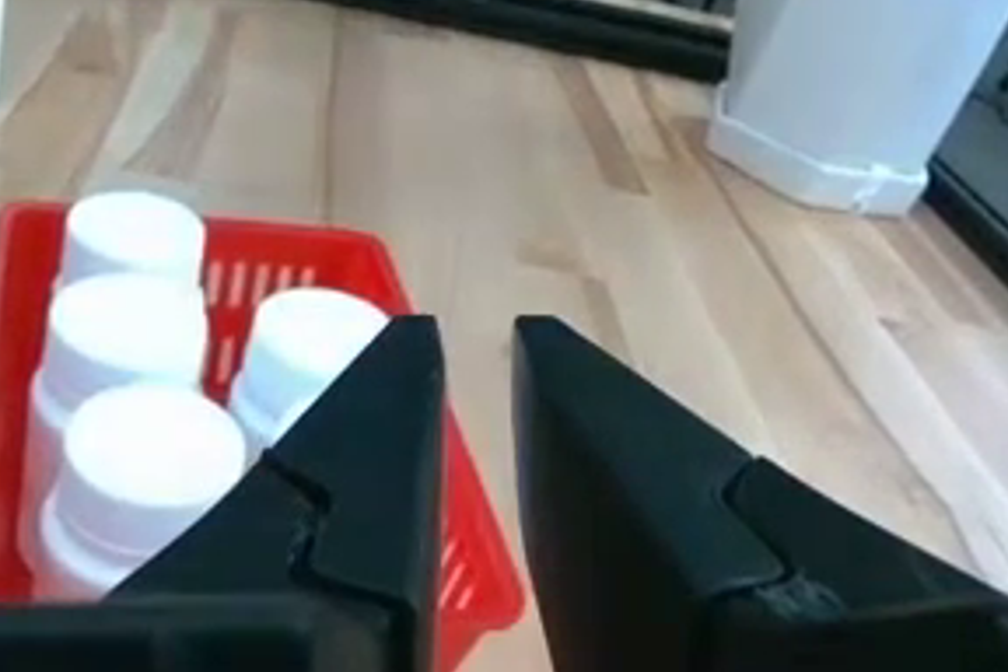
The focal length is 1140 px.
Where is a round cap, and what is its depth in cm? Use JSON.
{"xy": [131, 229], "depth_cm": 29.6}
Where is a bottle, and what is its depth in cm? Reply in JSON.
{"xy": [155, 439], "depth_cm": 22.8}
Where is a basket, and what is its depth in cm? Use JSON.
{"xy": [264, 257], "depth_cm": 35.0}
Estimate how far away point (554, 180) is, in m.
0.58
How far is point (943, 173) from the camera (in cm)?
66.5
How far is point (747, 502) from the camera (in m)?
0.07
